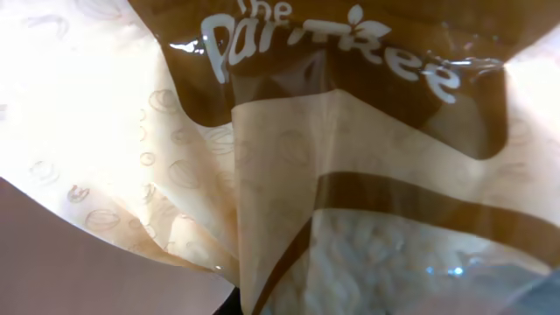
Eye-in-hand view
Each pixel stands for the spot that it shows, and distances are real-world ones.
Prompt: If I drew a straight line from point (x=27, y=225) to point (x=140, y=274), how long would it be?
Response: 8.2in

Prompt: What's the distance to point (x=140, y=274) from the camera position?
Response: 16.4in

Prompt: depth of point (x=89, y=263)
Response: 16.8in

Prompt: How far away does point (x=121, y=255) sit from the point where this was shot?
Response: 16.8in

Prompt: Let me know the depth of point (x=34, y=298).
Response: 16.3in

Prompt: 6.9in — is point (x=163, y=269) closer than that to the camera?
Response: No

